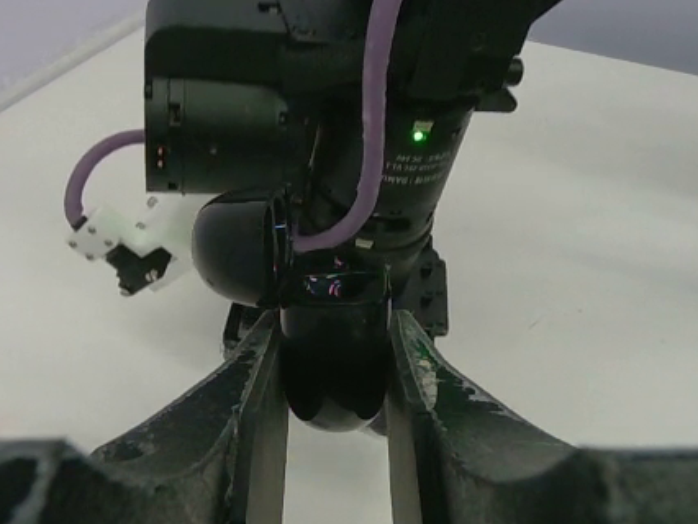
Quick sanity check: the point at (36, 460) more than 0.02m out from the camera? Yes.
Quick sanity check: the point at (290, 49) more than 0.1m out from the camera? Yes.
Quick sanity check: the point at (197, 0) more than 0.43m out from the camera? No.
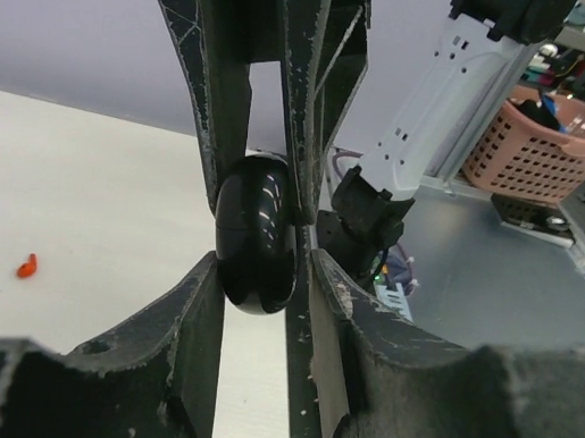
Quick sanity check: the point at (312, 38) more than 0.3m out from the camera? No.
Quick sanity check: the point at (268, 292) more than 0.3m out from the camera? No.
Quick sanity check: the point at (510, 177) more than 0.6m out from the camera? Yes.
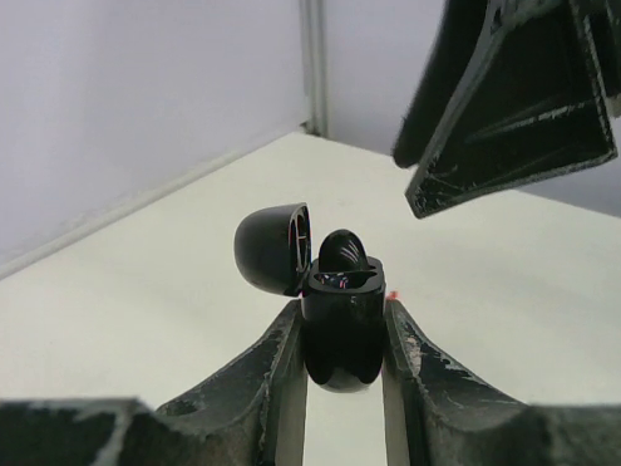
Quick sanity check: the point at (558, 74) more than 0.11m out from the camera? Yes.
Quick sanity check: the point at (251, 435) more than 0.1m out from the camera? No.
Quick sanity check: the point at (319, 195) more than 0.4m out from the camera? Yes.
